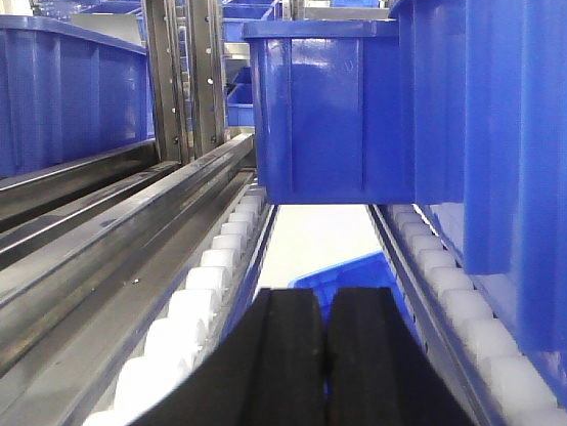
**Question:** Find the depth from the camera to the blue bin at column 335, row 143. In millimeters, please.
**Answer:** Approx. 517 mm.

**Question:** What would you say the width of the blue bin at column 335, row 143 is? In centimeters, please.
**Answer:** Approx. 15.0 cm.

